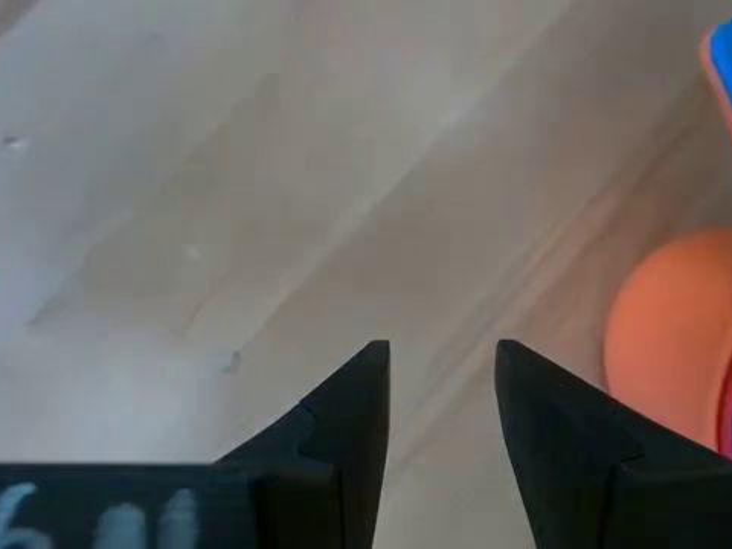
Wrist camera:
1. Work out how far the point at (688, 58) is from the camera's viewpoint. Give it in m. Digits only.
0.155
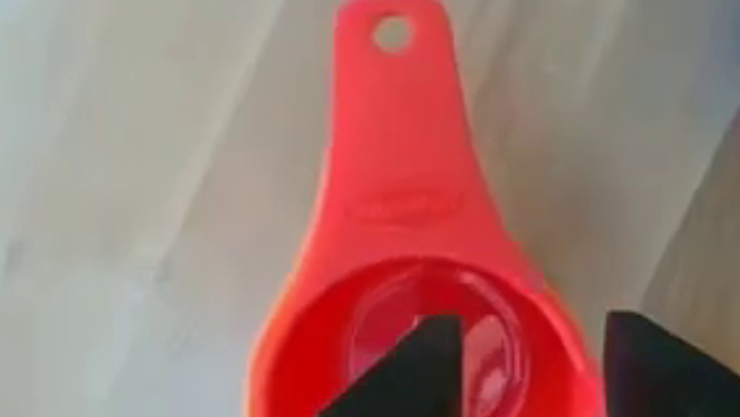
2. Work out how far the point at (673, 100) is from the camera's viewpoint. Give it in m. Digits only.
0.244
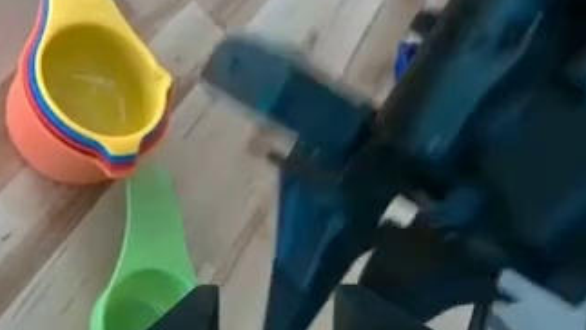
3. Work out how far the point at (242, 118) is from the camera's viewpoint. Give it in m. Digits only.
0.444
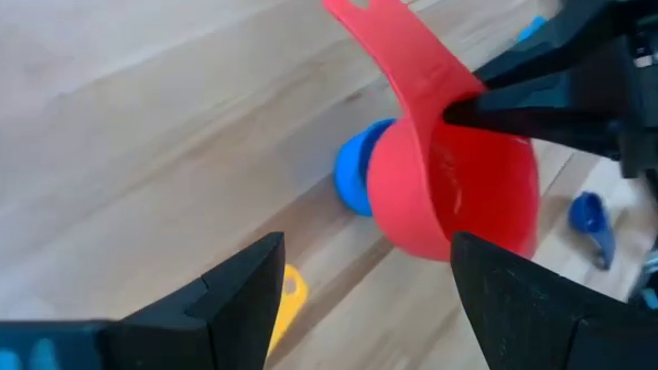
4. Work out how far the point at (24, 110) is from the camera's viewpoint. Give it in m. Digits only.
0.205
